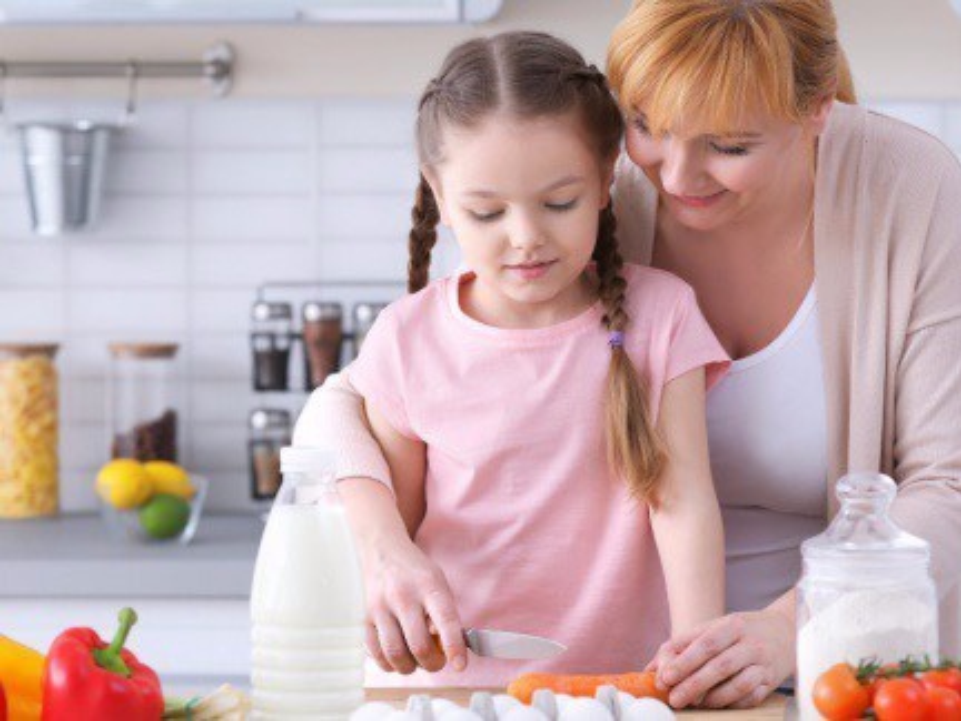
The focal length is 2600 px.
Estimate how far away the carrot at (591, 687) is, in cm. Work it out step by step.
Endpoints: (506, 690), (662, 688)
Actual span ≈ 10.8 cm
Span in pixels = √((662 − 506)² + (690 − 688)²) = 156 px
Distance from the camera = focal length × actual span ÷ span in pixels = 2600 × 10.8 ÷ 156 = 180.0 cm
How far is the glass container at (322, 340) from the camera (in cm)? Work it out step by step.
Endpoints: (310, 301), (310, 391)
Actual span ≈ 11.0 cm
Span in pixels = 391 − 301 = 90 px
Distance from the camera = focal length × actual span ÷ span in pixels = 2600 × 11.0 ÷ 90 = 317.8 cm
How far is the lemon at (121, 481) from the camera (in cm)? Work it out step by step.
Endpoints: (95, 484), (153, 484)
Actual span ≈ 6.8 cm
Span in pixels = 153 − 95 = 58 px
Distance from the camera = focal length × actual span ÷ span in pixels = 2600 × 6.8 ÷ 58 = 304.8 cm
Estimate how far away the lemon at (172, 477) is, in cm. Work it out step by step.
Endpoints: (142, 463), (194, 494)
Actual span ≈ 7.2 cm
Span in pixels = √((194 − 142)² + (494 − 463)²) = 61 px
Distance from the camera = focal length × actual span ÷ span in pixels = 2600 × 7.2 ÷ 61 = 306.9 cm
